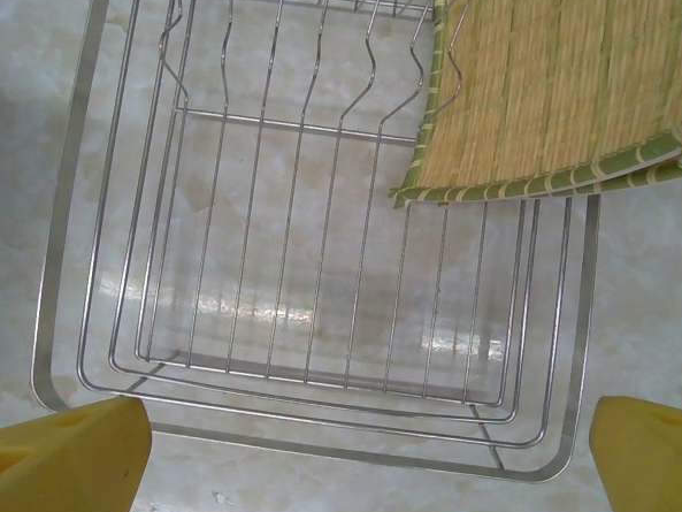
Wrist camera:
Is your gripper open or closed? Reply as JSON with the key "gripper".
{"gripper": "open"}
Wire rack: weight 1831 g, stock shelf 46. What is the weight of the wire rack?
The wire rack weighs 1831 g.
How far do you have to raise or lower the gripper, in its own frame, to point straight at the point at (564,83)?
Up: 4.8 cm.
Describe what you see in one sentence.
A metal wire rack sits on a pale marbled surface with a woven straw-coloured item with green edging lying over its upper right part, and two yellow gripper fingers show at the bottom corners.
